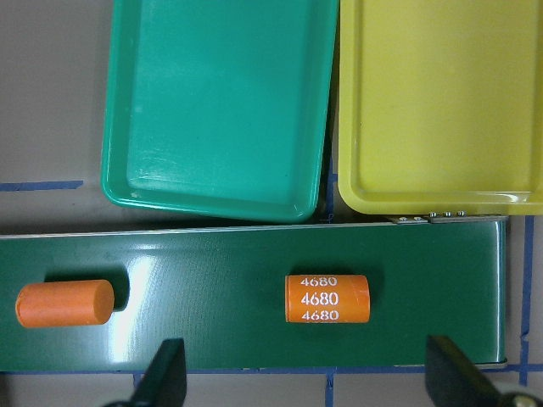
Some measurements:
Of the point at x=230, y=377 and the point at x=466, y=287, which has the smaller depth? Answer in JSON. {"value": "point at x=466, y=287"}
Q: distance between the point at x=187, y=64 and the point at x=466, y=287 in centimeters? Answer in JSON. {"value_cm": 39.6}
What distance separates the point at x=230, y=377 from the point at x=294, y=147 in centimeters? Answer in JSON. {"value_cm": 29.5}
What's the z-distance of the point at x=218, y=93 from the camera in centimeters? Answer in JSON. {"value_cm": 46.8}
The point at x=368, y=114 and the point at x=218, y=93: distance in centimeters? Answer in JSON. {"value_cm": 17.9}
